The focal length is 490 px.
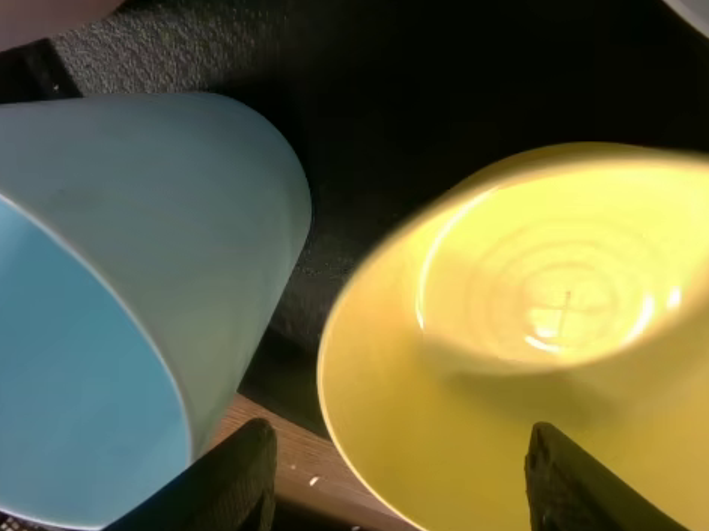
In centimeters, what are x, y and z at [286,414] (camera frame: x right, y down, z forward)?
(-2.7, 6.0, 20.0)

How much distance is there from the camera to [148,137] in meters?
0.093

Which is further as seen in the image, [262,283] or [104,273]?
[262,283]

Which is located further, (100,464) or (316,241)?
(316,241)

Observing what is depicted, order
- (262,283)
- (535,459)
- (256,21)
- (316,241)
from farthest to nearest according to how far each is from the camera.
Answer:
(316,241), (256,21), (262,283), (535,459)

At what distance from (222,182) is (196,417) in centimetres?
4.6

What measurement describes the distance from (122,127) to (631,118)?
0.114 metres

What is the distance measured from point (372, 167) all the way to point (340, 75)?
1.03 inches

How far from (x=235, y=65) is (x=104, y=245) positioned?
84mm

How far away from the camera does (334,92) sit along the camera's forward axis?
13.3 centimetres

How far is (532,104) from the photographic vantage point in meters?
0.121

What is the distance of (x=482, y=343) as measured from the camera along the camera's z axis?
14.9cm

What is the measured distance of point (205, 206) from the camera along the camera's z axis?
9.2 centimetres

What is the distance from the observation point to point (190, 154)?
0.098 m

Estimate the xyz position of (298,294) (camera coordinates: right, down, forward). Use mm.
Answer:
(-19, 10, 169)

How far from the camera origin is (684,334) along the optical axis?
0.421ft

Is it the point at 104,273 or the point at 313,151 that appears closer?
the point at 104,273

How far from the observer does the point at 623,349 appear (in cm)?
14.0

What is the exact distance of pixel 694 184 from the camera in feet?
0.359

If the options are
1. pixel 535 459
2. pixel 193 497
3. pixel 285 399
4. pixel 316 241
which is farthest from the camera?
pixel 285 399

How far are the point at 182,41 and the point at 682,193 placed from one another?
0.447 feet

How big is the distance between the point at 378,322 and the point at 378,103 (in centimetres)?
5.9

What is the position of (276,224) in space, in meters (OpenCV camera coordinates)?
(-0.018, -0.010, 0.118)
